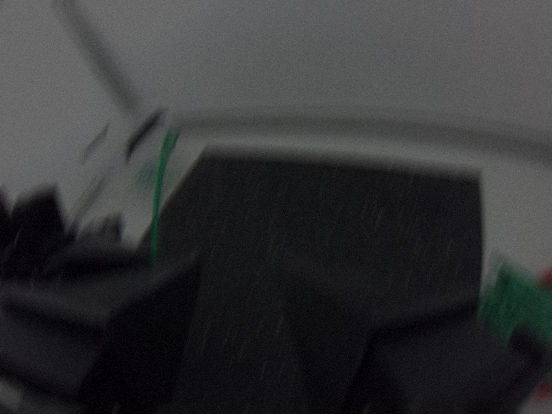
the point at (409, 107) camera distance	18 inches.
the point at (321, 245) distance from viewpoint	15 inches.
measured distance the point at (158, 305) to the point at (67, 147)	32 inches.
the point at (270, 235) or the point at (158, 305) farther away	The point at (270, 235).
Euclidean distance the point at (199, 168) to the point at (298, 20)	15 inches.
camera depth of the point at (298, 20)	15 inches.
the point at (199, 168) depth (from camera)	23 inches.
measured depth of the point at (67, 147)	24 inches.
